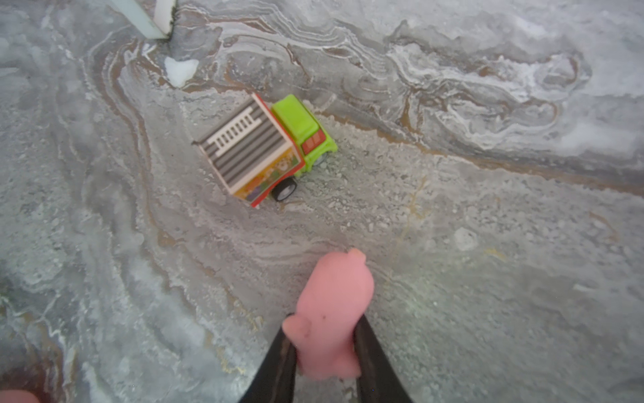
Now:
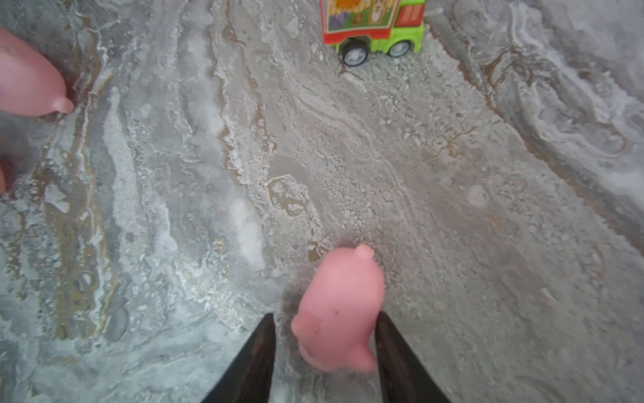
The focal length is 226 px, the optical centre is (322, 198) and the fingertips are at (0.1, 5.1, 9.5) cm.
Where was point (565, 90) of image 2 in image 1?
[476, 95]
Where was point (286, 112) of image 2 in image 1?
[254, 278]
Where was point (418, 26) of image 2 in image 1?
[325, 140]
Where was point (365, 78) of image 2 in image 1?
[306, 199]
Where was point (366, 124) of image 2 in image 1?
[331, 240]
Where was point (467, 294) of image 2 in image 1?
[514, 340]
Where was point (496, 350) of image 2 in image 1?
[574, 377]
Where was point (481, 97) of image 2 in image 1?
[412, 148]
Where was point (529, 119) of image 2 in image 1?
[464, 140]
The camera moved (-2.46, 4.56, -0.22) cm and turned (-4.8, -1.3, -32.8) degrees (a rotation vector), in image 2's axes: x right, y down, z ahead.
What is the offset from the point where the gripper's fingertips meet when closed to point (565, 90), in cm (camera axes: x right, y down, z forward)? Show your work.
Match in image 1: (476, 95)
Lens distortion: small
With the camera's turn undone = (476, 95) rotated by (4.8, 1.3, 32.8) degrees = (526, 178)
Parallax in y = 178 − 90 = 88 px
Pixels from centre = 178 − 198 = -20 px
Depth = (focal length × move down − pixels from centre × move ahead) ÷ parallax = (226 × 4.56 − (-20) × (-0.22)) ÷ 88 = (1030.56 − 4.4) ÷ 88 = 1026.16 ÷ 88 = 11.7 cm
Right of the camera ≈ 12.6 cm
Down from the camera ≈ -5.2 cm
From the fingertips = (right, down, depth) − fingertips = (12.6, -5.2, 11.7) − (0.1, 5.1, 9.5) = (12.5, -10.3, 2.2) cm
Would closing now pinch that exact spot? no
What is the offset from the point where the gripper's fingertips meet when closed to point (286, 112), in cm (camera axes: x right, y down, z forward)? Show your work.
Match in image 1: (254, 278)
Lens distortion: small, but non-square pixels can throw off triangulation
Depth by eye ≈ 11.6 cm
Right of the camera ≈ -1.8 cm
Down from the camera ≈ -4.1 cm
From the fingertips = (right, down, depth) − fingertips = (-1.8, -4.1, 11.6) − (0.1, 5.1, 9.5) = (-1.9, -9.2, 2.1) cm
Would closing now pinch that exact spot? no
